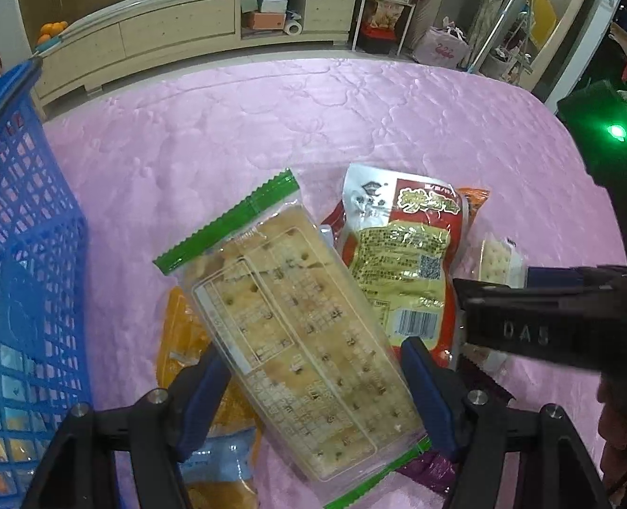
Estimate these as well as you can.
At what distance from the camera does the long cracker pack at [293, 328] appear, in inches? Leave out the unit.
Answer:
4.1
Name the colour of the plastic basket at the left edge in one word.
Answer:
Blue
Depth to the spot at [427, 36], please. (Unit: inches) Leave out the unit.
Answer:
44.6
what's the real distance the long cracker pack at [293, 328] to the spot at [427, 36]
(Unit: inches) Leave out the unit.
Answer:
67.0
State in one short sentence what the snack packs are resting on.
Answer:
The snack packs are on a pink quilted surface.
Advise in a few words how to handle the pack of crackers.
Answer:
Grip gently to avoid breaking them.
